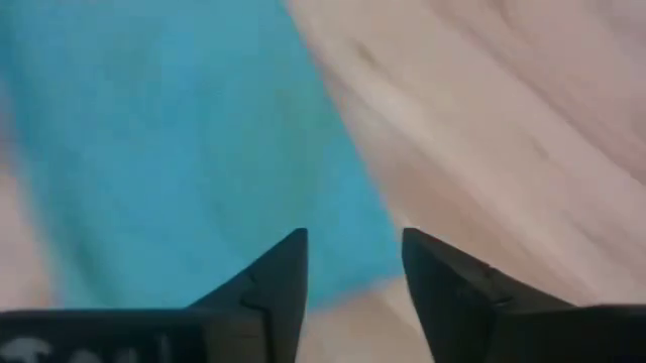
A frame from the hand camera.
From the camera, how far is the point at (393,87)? About 19.9 centimetres
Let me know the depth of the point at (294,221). About 19.4 centimetres
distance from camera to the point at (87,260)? About 19.7 centimetres
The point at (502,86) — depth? About 19.6 centimetres
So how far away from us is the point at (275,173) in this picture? About 19.7 centimetres
